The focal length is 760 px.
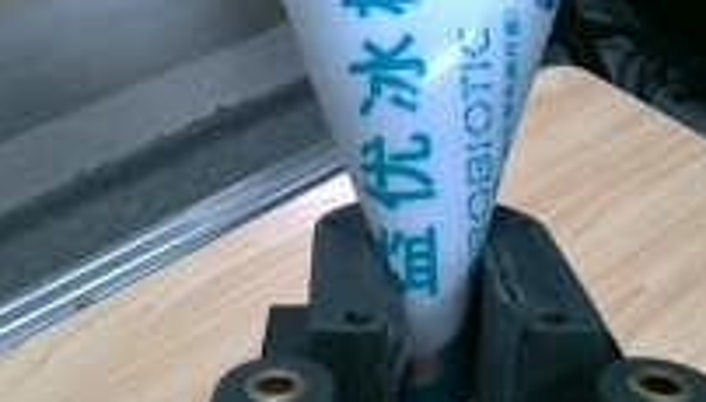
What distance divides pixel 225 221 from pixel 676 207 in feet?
3.13

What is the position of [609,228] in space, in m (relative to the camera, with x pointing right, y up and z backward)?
(0.152, -0.017, -0.449)

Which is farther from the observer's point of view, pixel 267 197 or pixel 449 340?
pixel 267 197

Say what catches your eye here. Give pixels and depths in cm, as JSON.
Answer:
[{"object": "white-and-teal tube", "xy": [428, 68], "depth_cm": 7.7}]

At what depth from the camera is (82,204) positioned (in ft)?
4.51

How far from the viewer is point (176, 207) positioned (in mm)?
1362

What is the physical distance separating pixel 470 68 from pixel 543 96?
489 millimetres

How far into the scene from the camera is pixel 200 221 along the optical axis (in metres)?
1.32

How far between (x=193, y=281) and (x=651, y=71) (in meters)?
1.38

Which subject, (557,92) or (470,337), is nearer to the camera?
(470,337)

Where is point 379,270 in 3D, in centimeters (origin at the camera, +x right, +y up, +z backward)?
(0.3, -0.8, -8.8)

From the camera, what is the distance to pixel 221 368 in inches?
15.34

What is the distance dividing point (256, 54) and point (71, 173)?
1.614ft

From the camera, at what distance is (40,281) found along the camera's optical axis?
1.25 meters

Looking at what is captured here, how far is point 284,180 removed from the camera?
1.39 m

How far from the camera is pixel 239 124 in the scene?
152.1 cm

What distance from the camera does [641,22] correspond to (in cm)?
149.1

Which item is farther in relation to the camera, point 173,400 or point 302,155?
point 302,155
